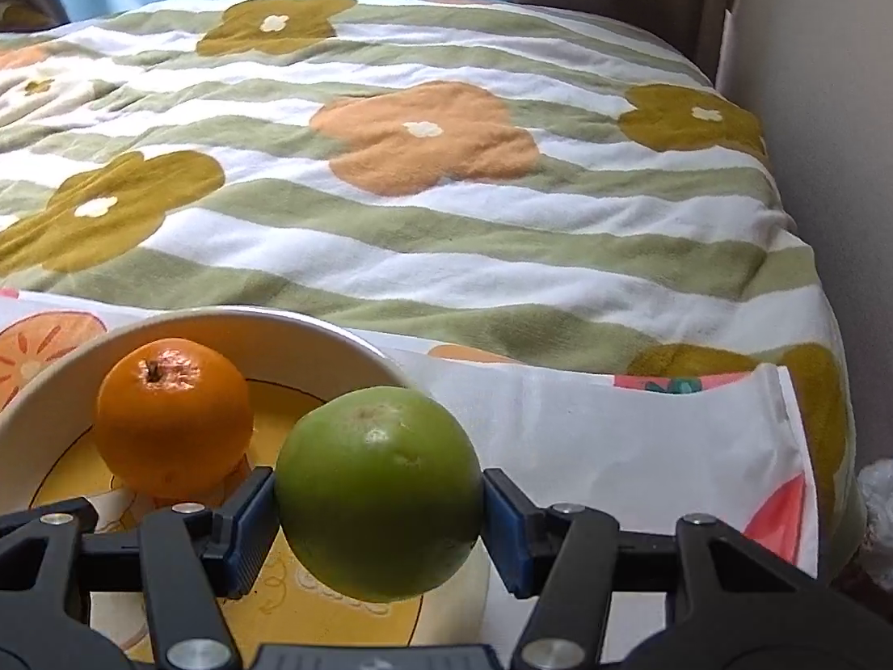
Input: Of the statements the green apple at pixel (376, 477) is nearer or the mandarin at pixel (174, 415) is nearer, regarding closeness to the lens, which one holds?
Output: the green apple is nearer
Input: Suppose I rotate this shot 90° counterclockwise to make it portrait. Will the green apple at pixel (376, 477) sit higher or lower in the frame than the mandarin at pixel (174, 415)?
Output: higher
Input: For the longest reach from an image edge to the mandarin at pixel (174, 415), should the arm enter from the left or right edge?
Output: right
